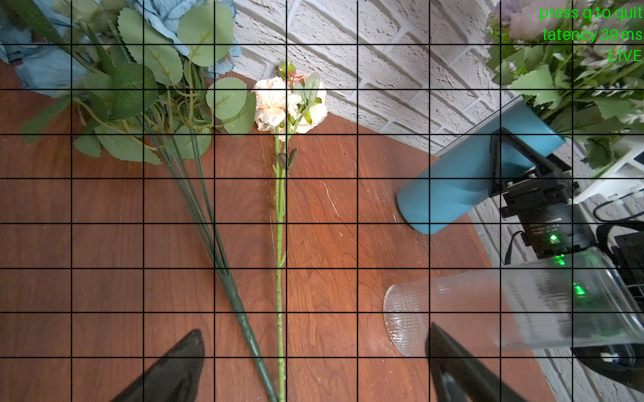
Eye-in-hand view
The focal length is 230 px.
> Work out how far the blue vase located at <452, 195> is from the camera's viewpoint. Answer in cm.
It's roughly 35.4 cm from the lens.
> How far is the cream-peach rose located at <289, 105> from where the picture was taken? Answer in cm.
The depth is 28.4 cm.
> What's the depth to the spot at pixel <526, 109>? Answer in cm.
27.8 cm, roughly.
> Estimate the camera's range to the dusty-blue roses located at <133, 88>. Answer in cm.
The dusty-blue roses located at <133, 88> sit about 14.4 cm away.
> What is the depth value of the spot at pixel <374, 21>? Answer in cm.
Maybe 34.3 cm.
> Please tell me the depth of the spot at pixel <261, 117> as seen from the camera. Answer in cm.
That's 28.2 cm.
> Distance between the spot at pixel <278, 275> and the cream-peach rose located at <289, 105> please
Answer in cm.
19.5 cm
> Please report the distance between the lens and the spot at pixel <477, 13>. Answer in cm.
I'd estimate 36.8 cm.
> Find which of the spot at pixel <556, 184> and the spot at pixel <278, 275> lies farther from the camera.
Farther: the spot at pixel <556, 184>
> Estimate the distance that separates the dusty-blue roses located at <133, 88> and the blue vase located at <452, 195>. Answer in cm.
It's about 39.6 cm.
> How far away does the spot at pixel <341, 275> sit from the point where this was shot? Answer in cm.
Approximately 28.4 cm.
